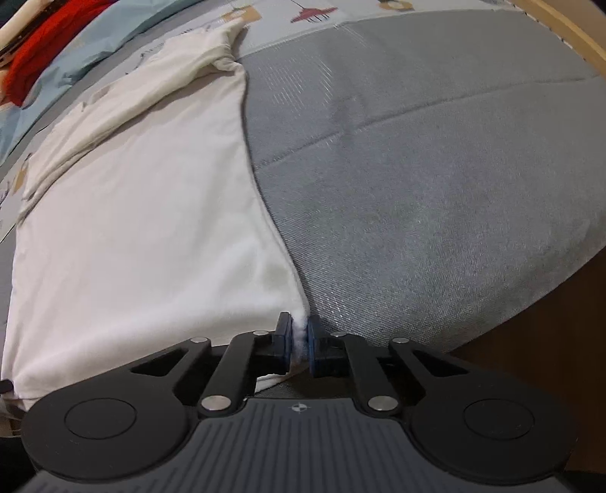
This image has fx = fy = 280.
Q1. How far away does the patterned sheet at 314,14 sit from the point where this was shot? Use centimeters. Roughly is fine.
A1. 31 centimeters

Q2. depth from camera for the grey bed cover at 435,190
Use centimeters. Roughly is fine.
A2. 18 centimeters

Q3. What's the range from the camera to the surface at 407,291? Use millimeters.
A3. 166 millimeters

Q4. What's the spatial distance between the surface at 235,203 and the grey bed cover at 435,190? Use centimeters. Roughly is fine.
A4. 15 centimeters

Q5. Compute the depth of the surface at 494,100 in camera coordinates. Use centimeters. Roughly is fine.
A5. 20 centimeters

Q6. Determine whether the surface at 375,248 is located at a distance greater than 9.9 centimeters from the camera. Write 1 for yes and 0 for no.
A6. 1

